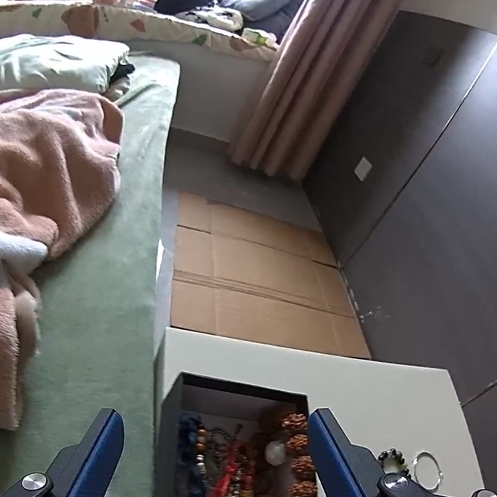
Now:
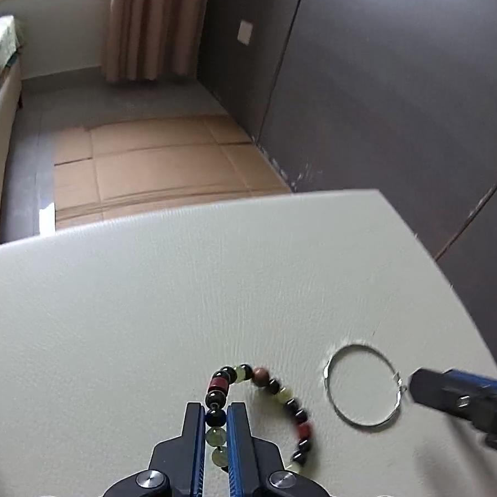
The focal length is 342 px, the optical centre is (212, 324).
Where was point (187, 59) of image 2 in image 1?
[302, 168]
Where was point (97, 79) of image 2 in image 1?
[221, 153]
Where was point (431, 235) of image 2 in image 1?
[457, 392]
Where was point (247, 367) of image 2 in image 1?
[394, 451]
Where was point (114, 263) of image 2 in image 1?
[341, 384]
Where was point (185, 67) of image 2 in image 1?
[298, 174]
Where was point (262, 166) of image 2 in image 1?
[340, 292]
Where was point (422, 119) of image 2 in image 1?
[479, 306]
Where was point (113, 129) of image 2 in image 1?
[229, 212]
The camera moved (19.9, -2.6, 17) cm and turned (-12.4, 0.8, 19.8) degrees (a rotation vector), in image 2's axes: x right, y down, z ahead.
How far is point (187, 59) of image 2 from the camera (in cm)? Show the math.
Same point in image 1: (302, 168)
Lens distortion: too large to triangulate
Depth ≈ 120.5 cm
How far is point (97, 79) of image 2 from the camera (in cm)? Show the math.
Same point in image 1: (221, 153)
Lens distortion: too large to triangulate
Depth ≈ 122.9 cm
